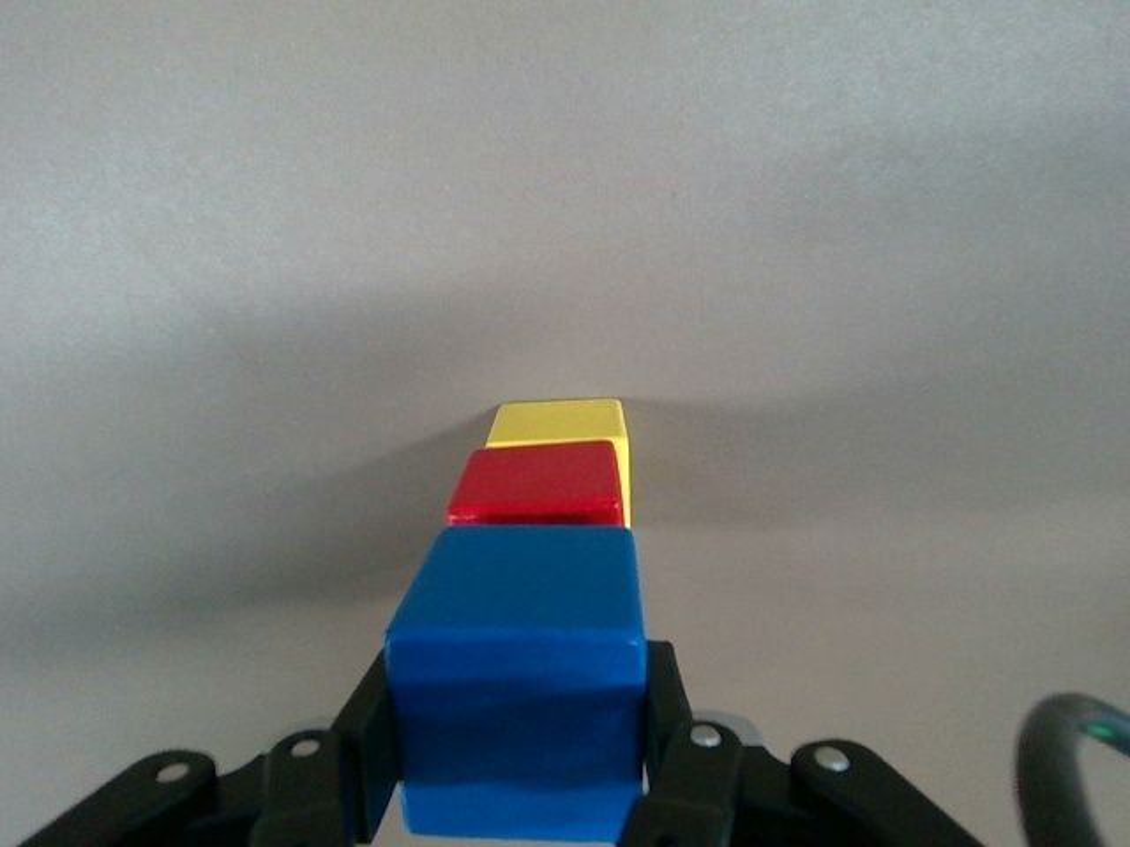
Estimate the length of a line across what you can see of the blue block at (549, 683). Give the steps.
True size ~ 4.9 cm
Edges: (391, 683), (645, 683)
Size in pixels = 645 - 391 = 254 px
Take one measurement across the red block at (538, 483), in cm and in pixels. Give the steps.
True size ~ 4.8 cm
Edges: (458, 483), (618, 483)
Size in pixels = 618 - 458 = 160 px
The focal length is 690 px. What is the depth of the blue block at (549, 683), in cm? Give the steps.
Depth = focal length * true size / size in pixels = 690 * 4.9 / 254 = 13.3 cm
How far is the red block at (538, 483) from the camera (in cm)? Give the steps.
Depth = focal length * true size / size in pixels = 690 * 4.8 / 160 = 20.7 cm
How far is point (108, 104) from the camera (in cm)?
24.5
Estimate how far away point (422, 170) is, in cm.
25.1
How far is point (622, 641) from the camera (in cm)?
12.9
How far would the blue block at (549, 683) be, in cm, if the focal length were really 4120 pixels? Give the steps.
Depth = focal length * true size / size in pixels = 4120 * 4.9 / 254 = 79.5 cm
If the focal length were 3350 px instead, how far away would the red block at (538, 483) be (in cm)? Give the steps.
Depth = focal length * true size / size in pixels = 3350 * 4.8 / 160 = 100.5 cm
